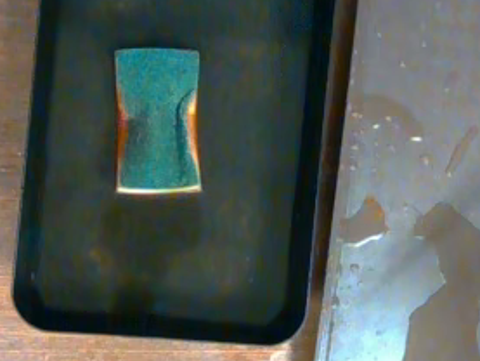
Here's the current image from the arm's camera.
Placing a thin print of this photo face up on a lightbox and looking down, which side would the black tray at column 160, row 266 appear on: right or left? left
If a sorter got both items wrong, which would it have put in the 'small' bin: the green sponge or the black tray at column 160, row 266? the black tray
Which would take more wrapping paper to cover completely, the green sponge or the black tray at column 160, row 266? the black tray
